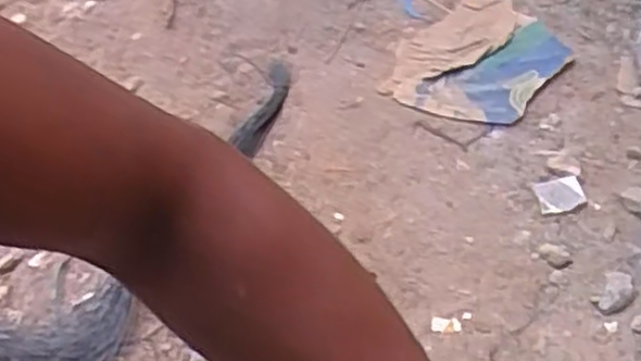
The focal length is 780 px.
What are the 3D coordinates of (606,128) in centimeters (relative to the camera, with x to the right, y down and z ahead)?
(28.6, -5.2, 74.8)

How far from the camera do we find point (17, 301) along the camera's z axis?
29.45 inches

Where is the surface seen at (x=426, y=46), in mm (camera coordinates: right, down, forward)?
(123, -156, 899)

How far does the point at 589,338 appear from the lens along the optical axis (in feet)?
2.01

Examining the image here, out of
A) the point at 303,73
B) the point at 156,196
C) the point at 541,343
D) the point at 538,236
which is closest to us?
the point at 156,196

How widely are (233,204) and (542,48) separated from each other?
1.963 feet

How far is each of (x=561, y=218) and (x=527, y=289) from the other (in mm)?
81

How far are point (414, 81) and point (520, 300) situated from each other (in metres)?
0.31

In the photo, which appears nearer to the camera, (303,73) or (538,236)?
(538,236)

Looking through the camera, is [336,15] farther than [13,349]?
Yes

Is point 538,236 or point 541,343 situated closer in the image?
point 541,343

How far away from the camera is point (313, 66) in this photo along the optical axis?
93.7 centimetres

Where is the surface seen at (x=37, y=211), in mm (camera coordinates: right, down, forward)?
(-101, 11, 308)

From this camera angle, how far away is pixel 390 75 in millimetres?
878

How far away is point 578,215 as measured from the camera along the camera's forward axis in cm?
68.4

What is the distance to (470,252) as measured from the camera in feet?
2.27

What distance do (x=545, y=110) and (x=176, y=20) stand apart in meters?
0.49

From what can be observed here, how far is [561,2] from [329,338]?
0.68 metres

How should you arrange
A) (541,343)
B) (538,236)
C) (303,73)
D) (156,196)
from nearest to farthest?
(156,196) < (541,343) < (538,236) < (303,73)

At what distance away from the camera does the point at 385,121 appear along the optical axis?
0.83 m

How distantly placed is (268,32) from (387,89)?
0.676 feet

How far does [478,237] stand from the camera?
2.292 ft

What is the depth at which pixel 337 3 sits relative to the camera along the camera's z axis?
99.4cm
